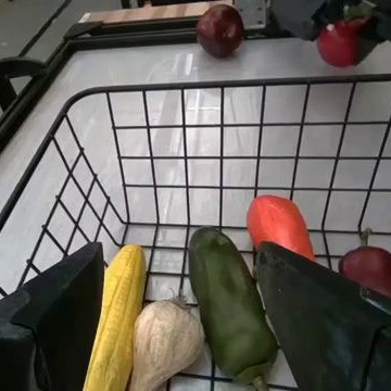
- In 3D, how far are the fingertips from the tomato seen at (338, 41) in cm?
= 38.8
